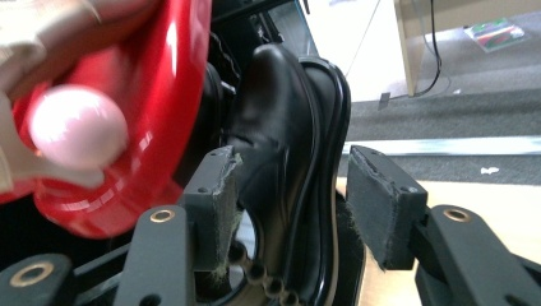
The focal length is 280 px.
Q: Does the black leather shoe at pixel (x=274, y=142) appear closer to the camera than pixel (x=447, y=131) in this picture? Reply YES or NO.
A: YES.
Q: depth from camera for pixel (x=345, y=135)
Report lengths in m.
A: 0.296 meters.
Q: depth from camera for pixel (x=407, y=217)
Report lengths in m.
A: Depth: 0.072 meters.
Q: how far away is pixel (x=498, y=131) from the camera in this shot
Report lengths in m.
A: Close to 1.122 meters.
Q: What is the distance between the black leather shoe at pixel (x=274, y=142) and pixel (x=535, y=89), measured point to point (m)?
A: Approximately 1.489 meters.
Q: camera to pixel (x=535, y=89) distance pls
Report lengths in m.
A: About 1.187 meters.
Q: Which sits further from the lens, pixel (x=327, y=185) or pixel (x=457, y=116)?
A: Pixel (x=457, y=116) is deeper.
